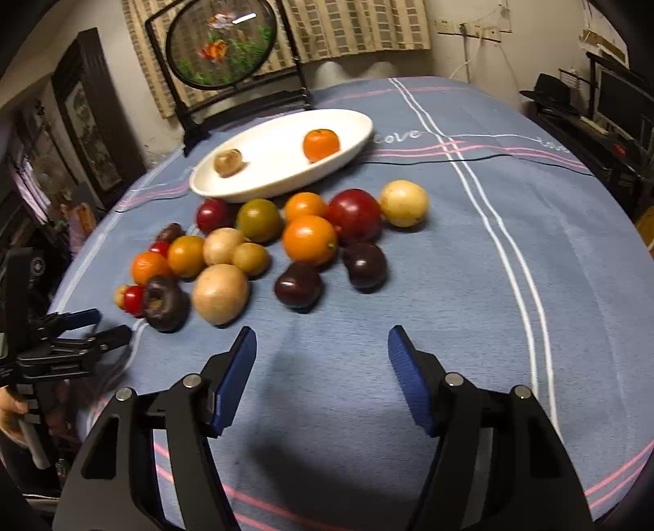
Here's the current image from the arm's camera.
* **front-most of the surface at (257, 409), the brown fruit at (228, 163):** The surface at (257, 409).
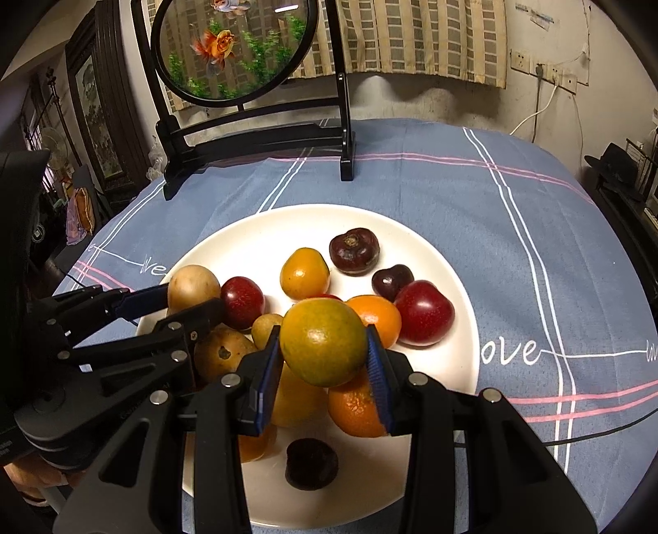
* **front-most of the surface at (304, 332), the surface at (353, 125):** The surface at (304, 332).
